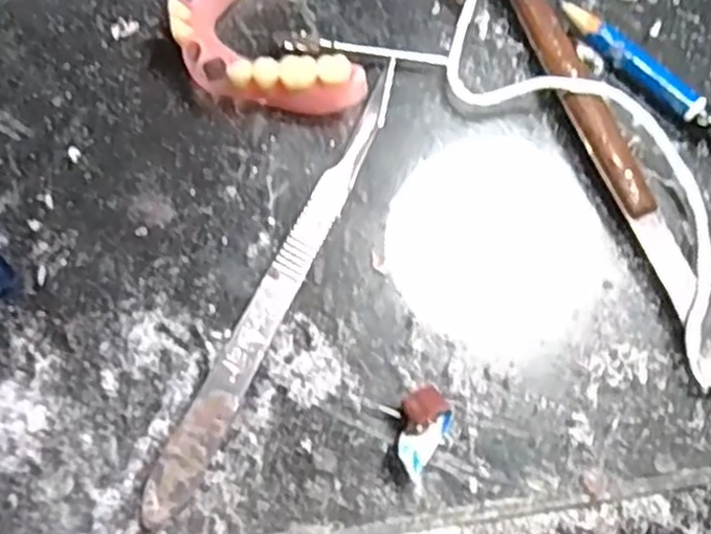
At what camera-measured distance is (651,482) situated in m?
0.22

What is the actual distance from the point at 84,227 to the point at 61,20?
67 mm

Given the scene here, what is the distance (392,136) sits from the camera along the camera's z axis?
0.23m

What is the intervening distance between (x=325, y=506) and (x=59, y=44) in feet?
0.51

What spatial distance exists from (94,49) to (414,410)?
0.462 ft

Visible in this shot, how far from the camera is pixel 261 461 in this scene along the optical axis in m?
0.21

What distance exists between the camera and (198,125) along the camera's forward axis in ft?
0.75

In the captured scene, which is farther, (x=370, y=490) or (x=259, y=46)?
(x=259, y=46)

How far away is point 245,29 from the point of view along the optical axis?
0.776 feet

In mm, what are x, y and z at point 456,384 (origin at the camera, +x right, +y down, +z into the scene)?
(26, 30, 220)

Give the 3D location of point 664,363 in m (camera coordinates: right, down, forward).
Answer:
(0.082, 0.025, 0.226)

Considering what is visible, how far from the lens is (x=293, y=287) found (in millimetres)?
219

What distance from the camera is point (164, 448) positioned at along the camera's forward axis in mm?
210

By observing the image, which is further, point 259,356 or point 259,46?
point 259,46

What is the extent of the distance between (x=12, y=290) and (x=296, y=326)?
0.263 feet

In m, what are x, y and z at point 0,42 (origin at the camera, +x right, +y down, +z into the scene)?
(-0.110, -0.069, 0.229)

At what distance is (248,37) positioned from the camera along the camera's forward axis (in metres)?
0.24

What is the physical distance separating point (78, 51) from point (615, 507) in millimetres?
197

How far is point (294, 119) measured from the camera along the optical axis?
23.2 cm

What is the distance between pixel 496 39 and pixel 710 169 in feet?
0.23
